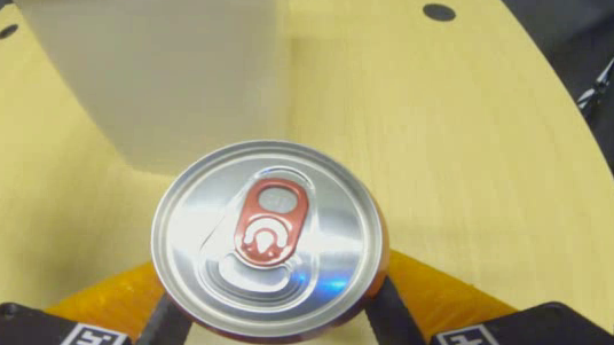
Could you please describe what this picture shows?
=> A gripper with orange and black fingers holds a drink can with a red pull tab above a light wood-coloured tabletop, with a plain white object nearby.
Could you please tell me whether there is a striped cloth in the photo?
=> No, there is no striped cloth in view.
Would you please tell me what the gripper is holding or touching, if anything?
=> The gripper is holding a drink can with a silver top and a red pull tab.
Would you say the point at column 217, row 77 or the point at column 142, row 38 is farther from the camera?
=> the point at column 217, row 77
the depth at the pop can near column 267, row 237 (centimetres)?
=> Roughly 11cm from the viewpoint.
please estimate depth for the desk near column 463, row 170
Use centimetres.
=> Roughly 35cm.
